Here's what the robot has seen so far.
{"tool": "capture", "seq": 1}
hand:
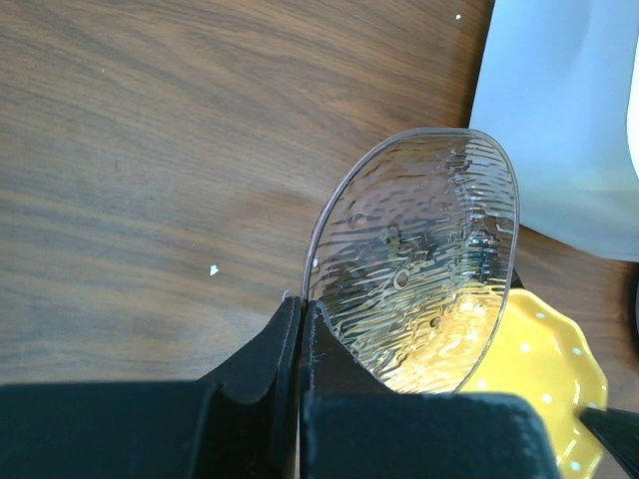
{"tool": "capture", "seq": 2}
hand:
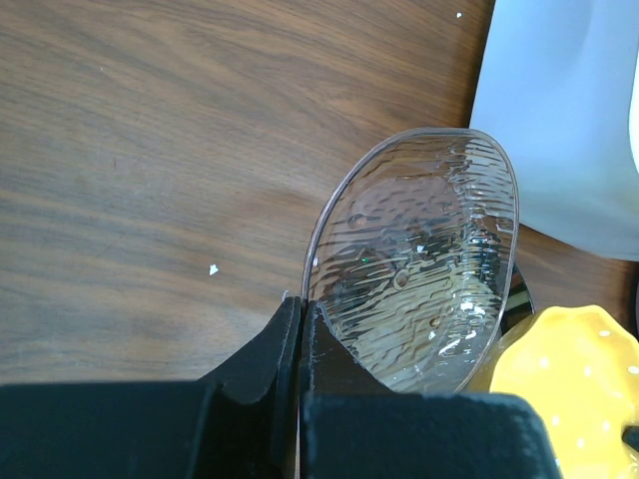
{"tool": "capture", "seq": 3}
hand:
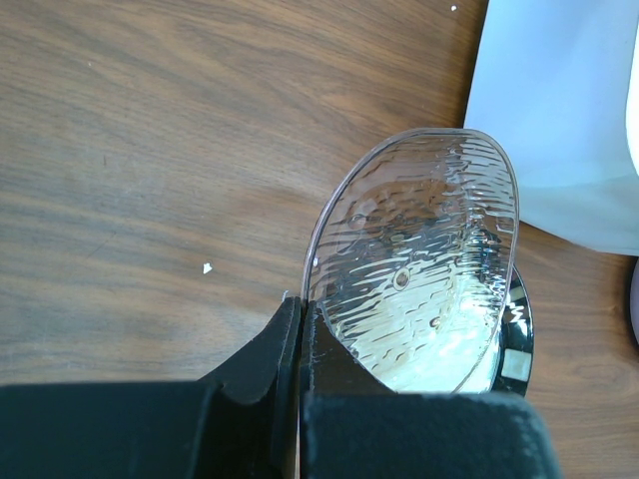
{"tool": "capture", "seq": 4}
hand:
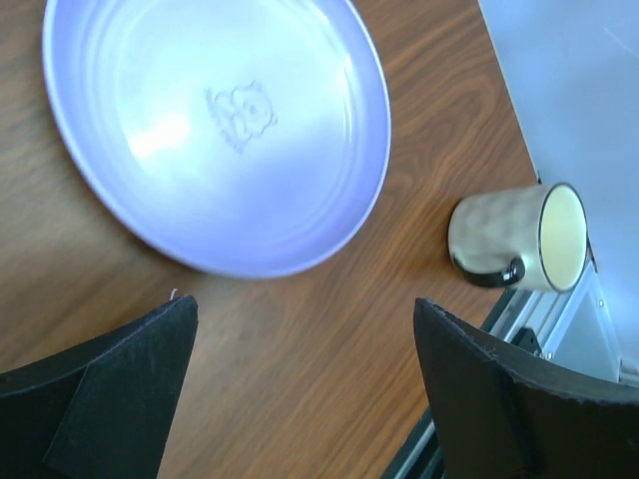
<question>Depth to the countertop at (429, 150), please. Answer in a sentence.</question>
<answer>The picture puts the countertop at (429, 150) at a depth of 0.344 metres.</answer>
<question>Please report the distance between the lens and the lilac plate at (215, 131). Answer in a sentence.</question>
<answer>The lilac plate at (215, 131) lies at roughly 0.222 metres from the camera.</answer>
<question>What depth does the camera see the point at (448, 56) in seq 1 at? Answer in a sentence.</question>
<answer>In camera coordinates, the point at (448, 56) in seq 1 has a depth of 0.358 metres.</answer>
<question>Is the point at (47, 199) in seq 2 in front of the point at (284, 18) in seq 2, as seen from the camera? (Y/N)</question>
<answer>Y</answer>
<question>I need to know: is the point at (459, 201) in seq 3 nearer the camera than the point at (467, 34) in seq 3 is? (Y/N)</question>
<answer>Y</answer>
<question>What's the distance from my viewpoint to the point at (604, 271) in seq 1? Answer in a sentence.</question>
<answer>The distance between the lens and the point at (604, 271) in seq 1 is 0.446 metres.</answer>
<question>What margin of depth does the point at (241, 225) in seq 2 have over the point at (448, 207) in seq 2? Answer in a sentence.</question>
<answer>The depth of the point at (241, 225) in seq 2 exceeds that of the point at (448, 207) in seq 2 by 0.093 metres.</answer>
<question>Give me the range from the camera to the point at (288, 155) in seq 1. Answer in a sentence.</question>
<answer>The range from the camera to the point at (288, 155) in seq 1 is 0.294 metres.</answer>
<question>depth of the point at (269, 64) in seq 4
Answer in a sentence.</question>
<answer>The camera sees the point at (269, 64) in seq 4 at a depth of 0.243 metres.</answer>
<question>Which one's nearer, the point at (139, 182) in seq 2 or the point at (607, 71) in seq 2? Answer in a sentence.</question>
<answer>From the camera's viewpoint, the closer of the point at (139, 182) in seq 2 and the point at (607, 71) in seq 2 is the point at (607, 71) in seq 2.</answer>
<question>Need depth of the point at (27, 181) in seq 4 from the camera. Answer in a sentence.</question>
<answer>The point at (27, 181) in seq 4 sits 0.174 metres from the camera.</answer>
